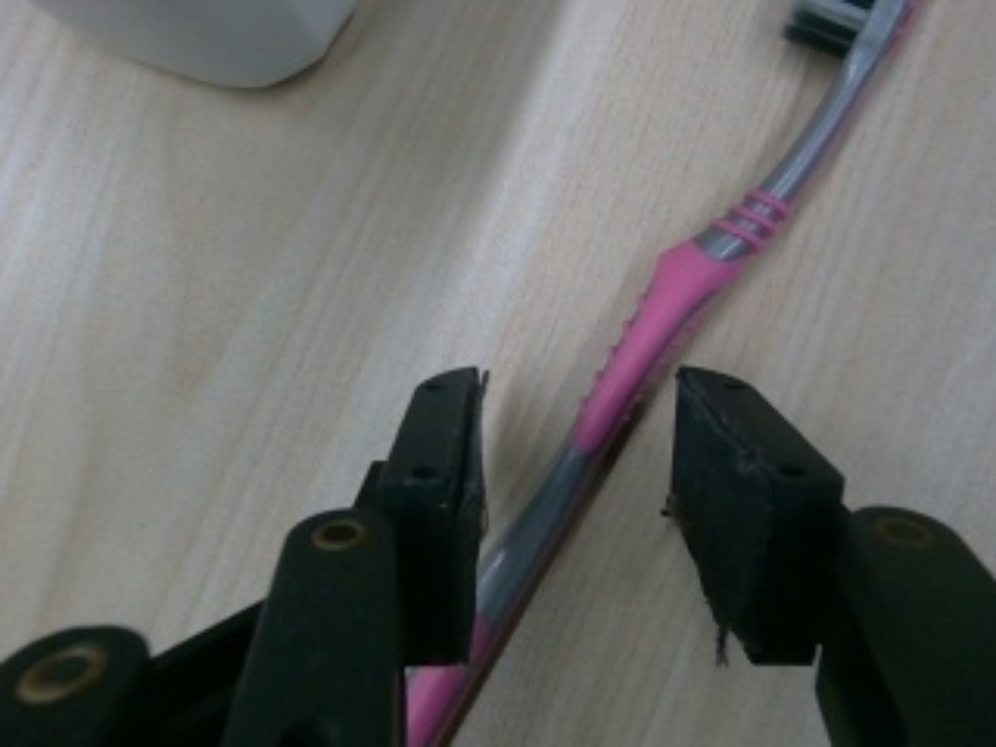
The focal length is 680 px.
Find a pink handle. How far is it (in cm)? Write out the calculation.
Pixel: (692, 272)
Edges: (576, 422), (706, 255)
Size in pixels = √((706 - 576)² + (422 - 255)²) = 212 px
True size ≈ 3.6 cm
Depth = focal length · true size / size in pixels = 680 · 3.6 / 212 = 11.5 cm
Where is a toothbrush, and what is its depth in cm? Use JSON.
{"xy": [848, 29], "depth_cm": 11.5}
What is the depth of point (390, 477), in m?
0.072
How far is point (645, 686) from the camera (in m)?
0.115
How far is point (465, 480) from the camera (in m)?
0.080
